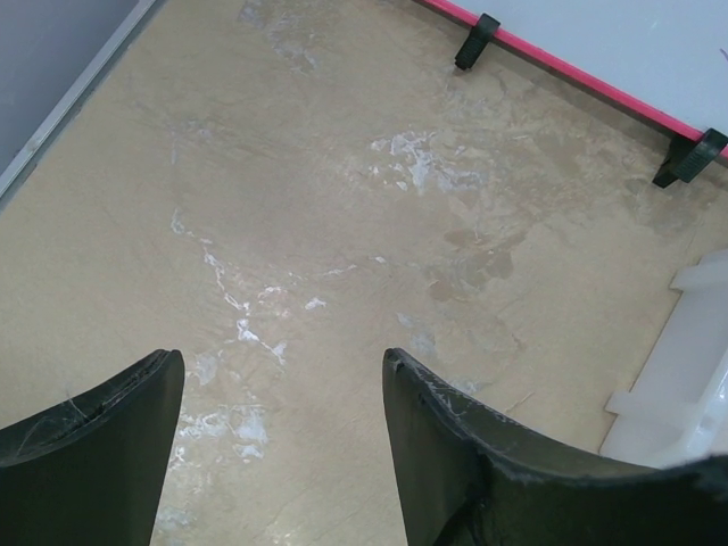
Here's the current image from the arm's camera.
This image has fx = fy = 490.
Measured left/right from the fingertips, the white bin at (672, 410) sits 20 centimetres to the right.
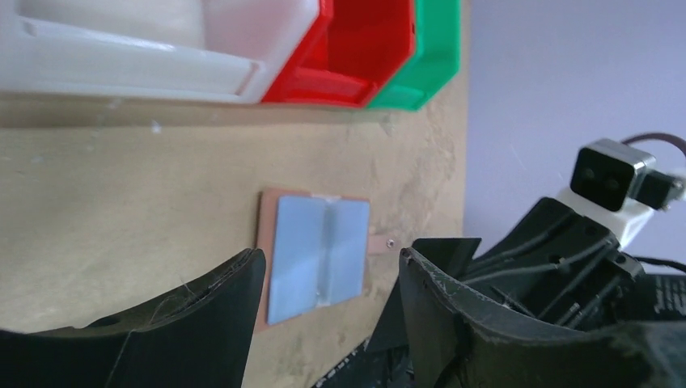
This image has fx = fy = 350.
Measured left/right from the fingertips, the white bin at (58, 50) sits 9 centimetres to the left.
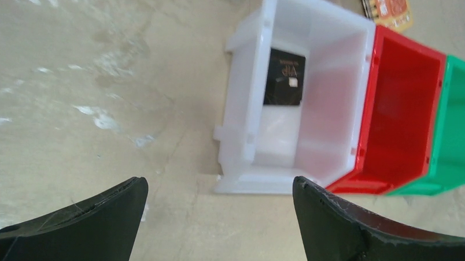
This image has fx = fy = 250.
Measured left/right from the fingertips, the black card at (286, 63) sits 7 centimetres to the right.
